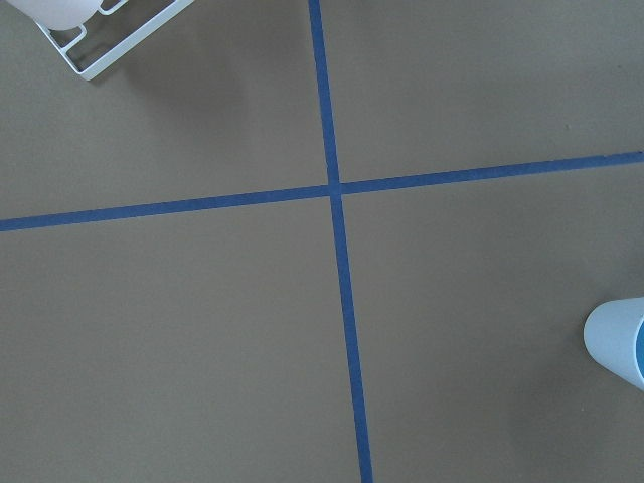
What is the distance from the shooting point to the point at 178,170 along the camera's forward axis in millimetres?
405

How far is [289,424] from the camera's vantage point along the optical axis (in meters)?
0.397

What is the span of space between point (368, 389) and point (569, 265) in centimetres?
20.1

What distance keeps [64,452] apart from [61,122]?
0.934 feet

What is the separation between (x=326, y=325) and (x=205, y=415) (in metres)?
0.128

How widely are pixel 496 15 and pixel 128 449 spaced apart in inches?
19.30

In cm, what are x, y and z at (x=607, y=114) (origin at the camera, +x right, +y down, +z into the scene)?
(24.6, -11.2, 40.3)

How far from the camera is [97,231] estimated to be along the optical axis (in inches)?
15.90

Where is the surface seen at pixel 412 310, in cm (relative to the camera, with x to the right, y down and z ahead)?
(7.6, 5.7, 39.9)

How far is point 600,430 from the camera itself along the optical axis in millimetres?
394

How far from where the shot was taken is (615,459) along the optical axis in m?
0.393

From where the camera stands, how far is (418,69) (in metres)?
0.406

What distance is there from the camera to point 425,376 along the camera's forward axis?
0.397m

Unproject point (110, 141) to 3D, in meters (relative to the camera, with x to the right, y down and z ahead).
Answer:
(-0.185, -0.089, 0.407)

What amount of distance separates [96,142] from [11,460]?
0.929 feet

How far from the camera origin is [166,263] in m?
0.402

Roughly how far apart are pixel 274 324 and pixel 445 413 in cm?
16.3

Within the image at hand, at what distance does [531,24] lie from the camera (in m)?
0.406
